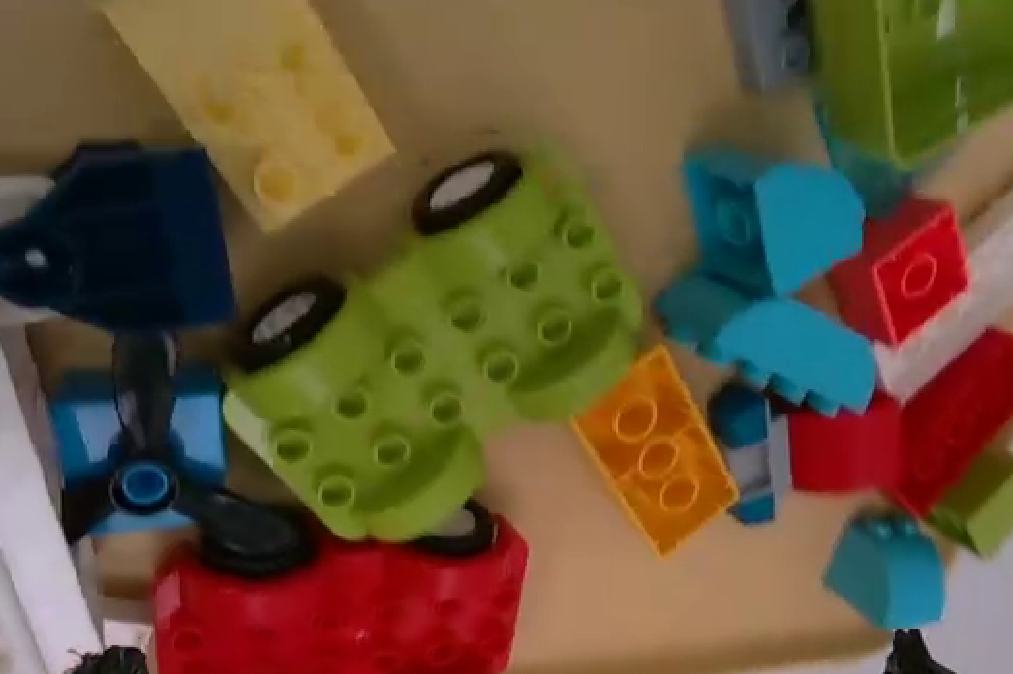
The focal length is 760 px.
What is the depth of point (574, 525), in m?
0.242
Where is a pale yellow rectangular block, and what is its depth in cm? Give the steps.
Position in the image: (248, 82)
Edges: (181, 120), (322, 25)
Size in the image = sqrt((322 - 181)**2 + (120 - 25)**2) = 170 px
Actual size ~ 3.2 cm
Distance from the camera = focal length * actual size / size in the image = 760 * 3.2 / 170 = 14.3 cm
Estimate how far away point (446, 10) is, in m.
0.168
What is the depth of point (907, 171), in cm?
22.1
